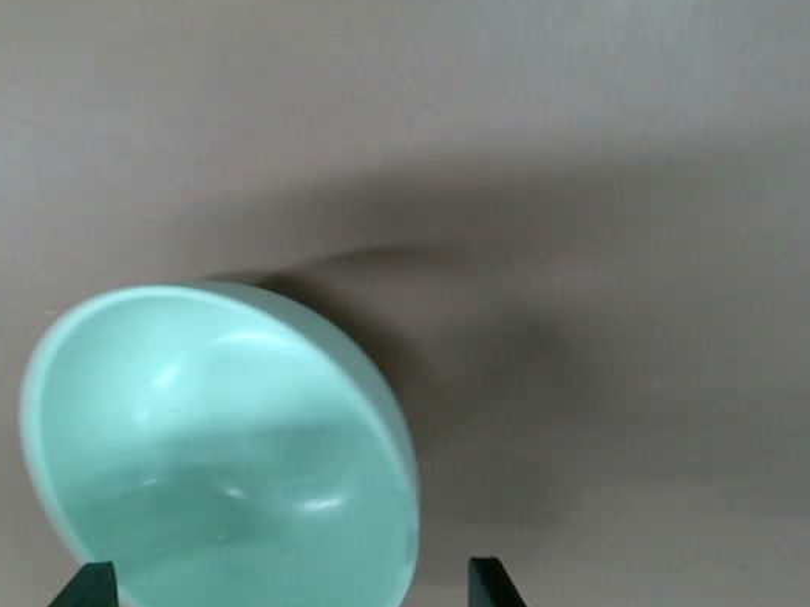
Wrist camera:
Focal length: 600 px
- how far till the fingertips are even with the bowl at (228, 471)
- Something like 75 millimeters.
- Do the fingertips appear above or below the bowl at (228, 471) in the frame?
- The fingertips appear below the bowl at (228, 471) in the frame.
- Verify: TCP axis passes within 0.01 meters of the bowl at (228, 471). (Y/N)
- N
